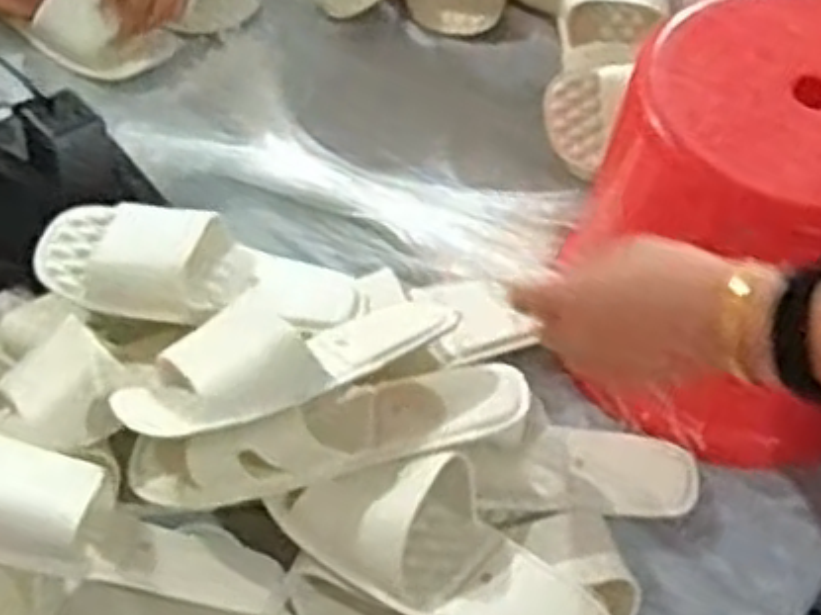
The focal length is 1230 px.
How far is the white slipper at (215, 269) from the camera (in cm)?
89.2
